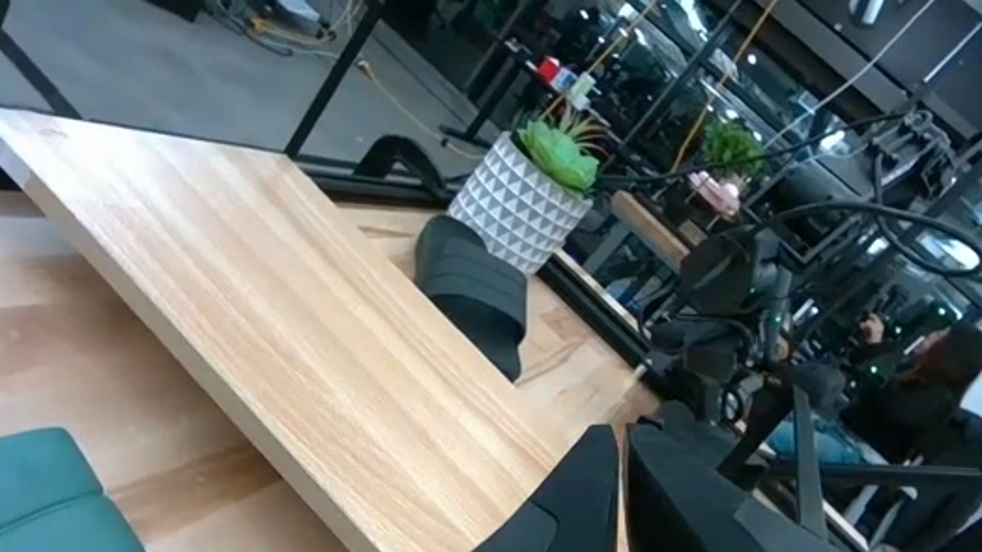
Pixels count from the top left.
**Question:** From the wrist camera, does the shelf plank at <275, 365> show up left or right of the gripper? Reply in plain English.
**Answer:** Pretty sure it's left.

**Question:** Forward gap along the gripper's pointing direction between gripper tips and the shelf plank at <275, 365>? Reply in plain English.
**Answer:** 16.7 cm forward.

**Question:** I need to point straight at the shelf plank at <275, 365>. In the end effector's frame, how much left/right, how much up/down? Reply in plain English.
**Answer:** It's 14.5 cm left and 5.2 cm down.

